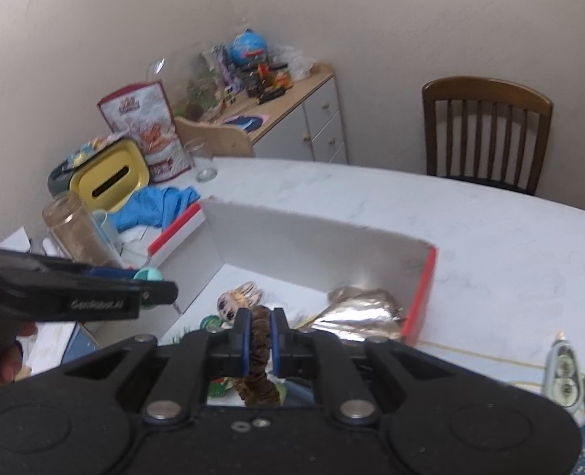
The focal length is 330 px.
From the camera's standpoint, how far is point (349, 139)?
4.093 feet

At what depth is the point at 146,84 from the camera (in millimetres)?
565

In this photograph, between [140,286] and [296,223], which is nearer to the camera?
[140,286]

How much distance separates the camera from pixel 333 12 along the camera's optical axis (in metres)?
0.92

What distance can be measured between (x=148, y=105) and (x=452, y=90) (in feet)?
2.83

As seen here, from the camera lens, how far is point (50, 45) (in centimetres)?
50.6

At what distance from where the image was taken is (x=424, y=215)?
1.479ft

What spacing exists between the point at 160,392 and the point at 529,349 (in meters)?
0.36

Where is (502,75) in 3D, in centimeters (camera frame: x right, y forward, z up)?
(69.5, 80.7, 51.7)

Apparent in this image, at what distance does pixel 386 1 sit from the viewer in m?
0.82

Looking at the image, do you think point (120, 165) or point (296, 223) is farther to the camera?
point (120, 165)

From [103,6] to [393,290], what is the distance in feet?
3.03

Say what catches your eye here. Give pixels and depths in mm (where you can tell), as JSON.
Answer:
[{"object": "correction tape", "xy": [562, 372]}, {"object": "brown scrunchie", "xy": [258, 361]}, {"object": "box", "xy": [313, 242], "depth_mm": 340}]

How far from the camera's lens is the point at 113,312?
0.16m

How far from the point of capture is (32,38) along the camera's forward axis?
1.510 feet

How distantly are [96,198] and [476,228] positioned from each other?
65.8 cm

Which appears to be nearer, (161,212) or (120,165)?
(161,212)

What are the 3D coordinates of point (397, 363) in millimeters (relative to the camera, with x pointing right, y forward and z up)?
(28, 77, -32)
